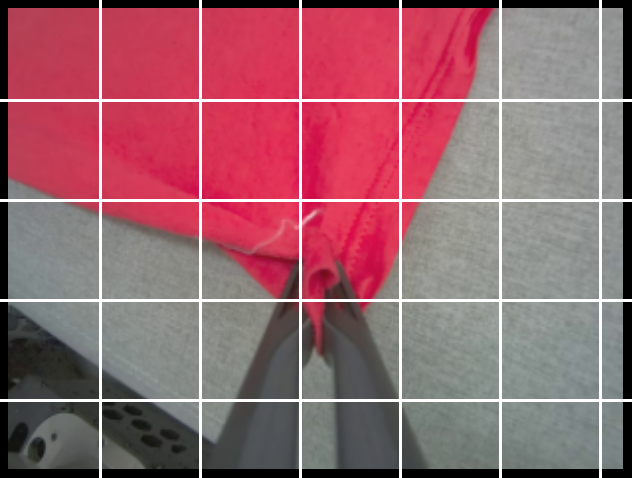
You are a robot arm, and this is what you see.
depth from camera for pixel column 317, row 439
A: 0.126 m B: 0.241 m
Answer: A
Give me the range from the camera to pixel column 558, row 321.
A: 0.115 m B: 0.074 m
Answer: A
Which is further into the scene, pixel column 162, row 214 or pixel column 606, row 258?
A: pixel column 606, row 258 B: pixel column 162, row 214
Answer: B
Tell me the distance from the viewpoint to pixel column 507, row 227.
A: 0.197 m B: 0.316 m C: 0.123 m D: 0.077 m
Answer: C
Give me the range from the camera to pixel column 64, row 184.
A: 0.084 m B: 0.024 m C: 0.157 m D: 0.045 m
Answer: C
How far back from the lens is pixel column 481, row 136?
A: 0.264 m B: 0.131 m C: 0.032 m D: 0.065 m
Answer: B
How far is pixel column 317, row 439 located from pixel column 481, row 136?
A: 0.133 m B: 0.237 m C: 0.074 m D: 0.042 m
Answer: A
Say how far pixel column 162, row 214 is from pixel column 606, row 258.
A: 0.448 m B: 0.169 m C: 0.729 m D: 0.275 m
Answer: B
